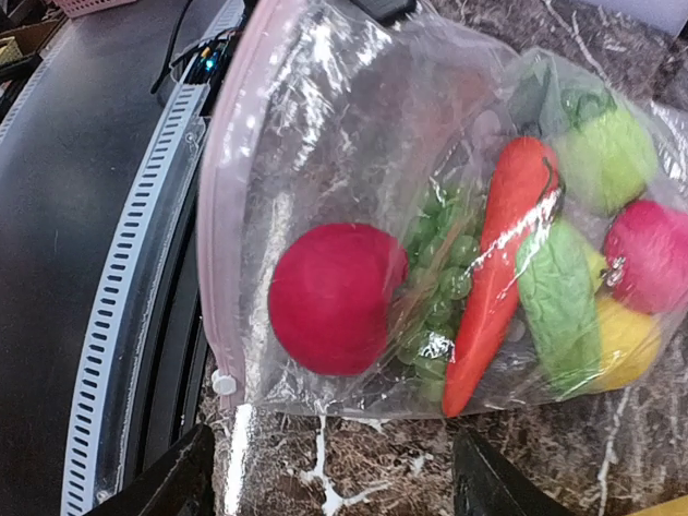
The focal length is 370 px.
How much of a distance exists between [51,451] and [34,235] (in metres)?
0.236

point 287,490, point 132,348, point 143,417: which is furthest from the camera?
point 132,348

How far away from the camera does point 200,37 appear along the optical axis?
418mm

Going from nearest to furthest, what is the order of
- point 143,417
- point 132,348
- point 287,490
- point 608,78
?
1. point 287,490
2. point 143,417
3. point 132,348
4. point 608,78

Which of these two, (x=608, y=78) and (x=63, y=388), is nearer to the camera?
(x=63, y=388)

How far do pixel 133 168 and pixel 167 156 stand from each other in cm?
4.1

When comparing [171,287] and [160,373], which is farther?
[171,287]

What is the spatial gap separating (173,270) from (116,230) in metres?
0.085

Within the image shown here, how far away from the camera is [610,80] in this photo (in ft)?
1.191

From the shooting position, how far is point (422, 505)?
0.733 ft

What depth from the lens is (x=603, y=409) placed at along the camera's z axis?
236 mm

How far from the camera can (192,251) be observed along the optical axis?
0.304 meters

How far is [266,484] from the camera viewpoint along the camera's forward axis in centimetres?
23.4

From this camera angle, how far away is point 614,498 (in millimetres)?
207

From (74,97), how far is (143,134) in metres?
0.191

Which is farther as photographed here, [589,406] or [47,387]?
[47,387]

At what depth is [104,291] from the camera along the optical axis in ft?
0.959

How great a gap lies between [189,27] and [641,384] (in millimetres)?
672

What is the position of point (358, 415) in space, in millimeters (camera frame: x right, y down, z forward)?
(10, 108, 241)

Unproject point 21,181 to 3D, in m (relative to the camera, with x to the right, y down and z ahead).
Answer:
(-0.422, -0.101, 0.355)

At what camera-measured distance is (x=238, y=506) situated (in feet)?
0.747

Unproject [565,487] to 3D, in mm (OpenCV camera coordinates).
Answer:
(173, 176, 217)

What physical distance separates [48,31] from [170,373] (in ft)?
2.548
